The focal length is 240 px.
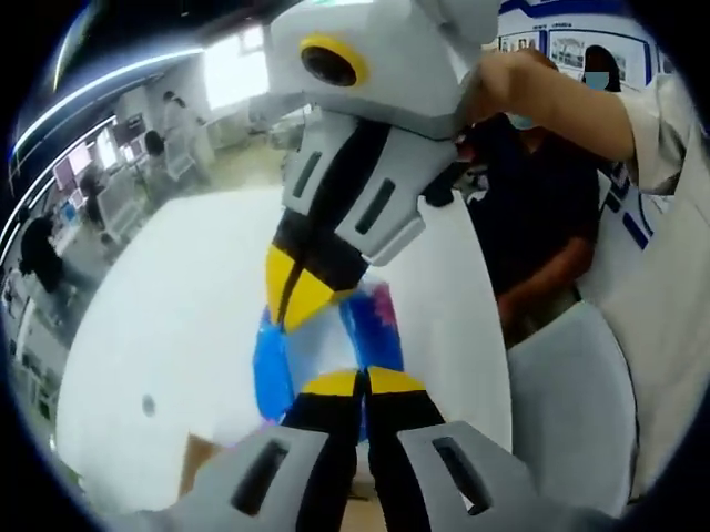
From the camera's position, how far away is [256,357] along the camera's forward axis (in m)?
0.127

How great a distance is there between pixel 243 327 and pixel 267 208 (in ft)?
1.199

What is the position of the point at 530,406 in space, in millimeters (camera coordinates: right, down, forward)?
(249, 211, 232)

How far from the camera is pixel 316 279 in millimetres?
110

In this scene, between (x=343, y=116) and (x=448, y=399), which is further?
(x=448, y=399)

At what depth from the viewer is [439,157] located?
88 mm

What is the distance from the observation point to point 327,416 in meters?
0.067

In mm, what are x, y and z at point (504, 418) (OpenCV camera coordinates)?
(199, 219, 233)

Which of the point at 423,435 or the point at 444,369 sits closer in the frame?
the point at 423,435

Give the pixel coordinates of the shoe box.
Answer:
(200, 457)

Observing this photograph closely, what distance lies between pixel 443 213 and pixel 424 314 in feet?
0.967

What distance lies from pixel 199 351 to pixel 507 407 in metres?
0.507

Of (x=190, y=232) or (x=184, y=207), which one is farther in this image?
(x=184, y=207)

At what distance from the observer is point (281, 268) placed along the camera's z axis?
11.9cm

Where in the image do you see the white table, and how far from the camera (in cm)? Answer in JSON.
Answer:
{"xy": [166, 309], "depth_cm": 37.6}

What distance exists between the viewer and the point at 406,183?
0.311ft

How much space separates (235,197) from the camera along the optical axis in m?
0.674

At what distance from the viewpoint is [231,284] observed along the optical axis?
0.424m

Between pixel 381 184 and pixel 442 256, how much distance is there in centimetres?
38.2
